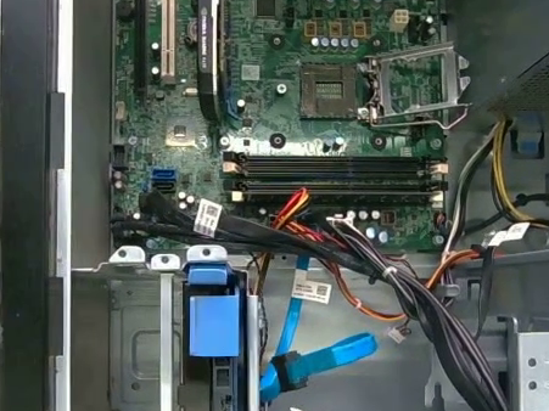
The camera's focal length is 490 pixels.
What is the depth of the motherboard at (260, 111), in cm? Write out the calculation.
True size: about 24.2 cm
Endpoints: (115, 108), (455, 115)
Size in pixels = sqrt((455 - 115)^2 + (115 - 108)^2) = 340 px
Distance = focal length * true size / size in pixels = 490 * 24.2 / 340 = 34.9 cm
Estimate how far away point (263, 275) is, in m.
0.302
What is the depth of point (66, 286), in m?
0.196
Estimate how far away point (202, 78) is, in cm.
28.5
